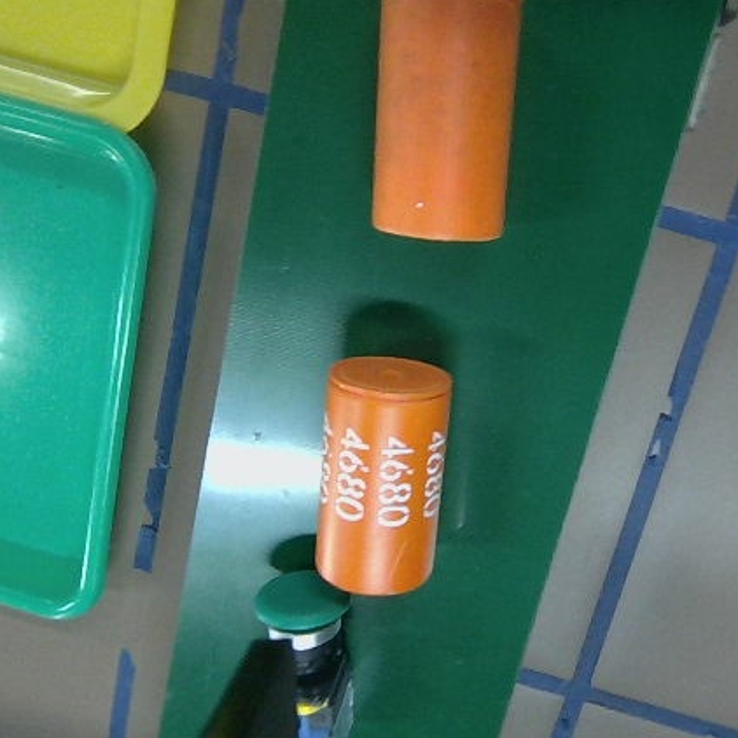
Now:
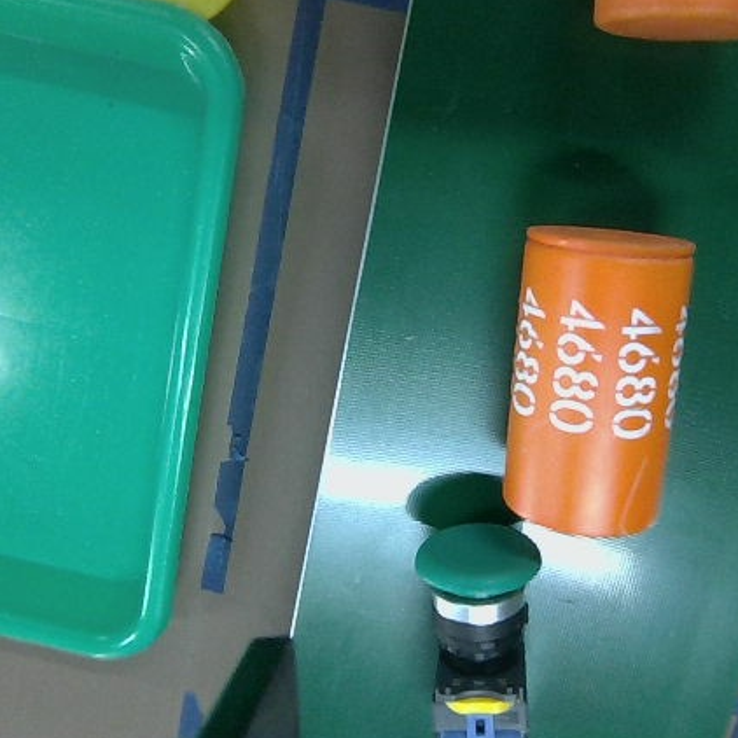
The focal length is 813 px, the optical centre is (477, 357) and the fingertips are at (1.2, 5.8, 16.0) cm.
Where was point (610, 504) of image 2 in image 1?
[380, 572]
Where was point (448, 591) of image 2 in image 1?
[275, 625]
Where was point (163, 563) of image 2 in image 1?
[97, 549]
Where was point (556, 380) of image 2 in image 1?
[339, 482]
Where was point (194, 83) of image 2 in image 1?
[119, 177]
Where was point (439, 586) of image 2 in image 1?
[269, 621]
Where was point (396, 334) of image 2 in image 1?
[249, 413]
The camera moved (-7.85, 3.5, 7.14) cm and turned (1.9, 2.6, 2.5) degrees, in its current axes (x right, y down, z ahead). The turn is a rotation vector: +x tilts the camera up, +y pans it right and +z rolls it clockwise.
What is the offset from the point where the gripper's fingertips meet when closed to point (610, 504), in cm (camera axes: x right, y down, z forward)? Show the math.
Match in image 1: (380, 572)
Lens distortion: small
Without the rotation = (380, 572) rotated by (-1.9, -2.6, -2.5) degrees = (351, 607)
Disparity in x = 351 - 610 = -259 px
Pixels from centre = 351 - 477 = -126 px
Depth = (focal length * move right - pixels from centre * move ahead) / disparity = (813 * (-7.85) - (-126) * 7.14) / (-259) = (-6382.05 - (-899.64)) / (-259) = -5482.41 / (-259) = 21.2 cm
Right of the camera = (x - centre x) * depth / focal length = (610 - 477) * 21.2 / 813 = 3.5 cm
Down from the camera = (y - centre y) * depth / focal length = (504 - 357) * 21.2 / 813 = 3.8 cm
From the fingertips = (right, down, depth) - fingertips = (3.5, 3.8, 21.2) - (1.2, 5.8, 16.0) = (2.3, -2.0, 5.2) cm
Is that point where the fingertips would close? no
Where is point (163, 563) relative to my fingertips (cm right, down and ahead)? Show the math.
Match in image 1: (97, 549)
Lens distortion: small
Without the rotation = (97, 549) rotated by (-1.9, -2.6, -2.5) degrees = (57, 600)
Disparity in x = 57 - 163 = -106 px
Pixels from centre = 57 - 477 = -420 px
Depth = (focal length * move right - pixels from centre * move ahead) / disparity = (813 * (-7.85) - (-420) * 7.14) / (-106) = (-6382.05 - (-2998.8)) / (-106) = -3383.25 / (-106) = 31.9 cm
Right of the camera = (x - centre x) * depth / focal length = (163 - 477) * 31.9 / 813 = -12.3 cm
Down from the camera = (y - centre y) * depth / focal length = (563 - 357) * 31.9 / 813 = 8.1 cm
From the fingertips = (right, down, depth) - fingertips = (-12.3, 8.1, 31.9) - (1.2, 5.8, 16.0) = (-13.5, 2.3, 15.9) cm
Is that point where the fingertips would close? no
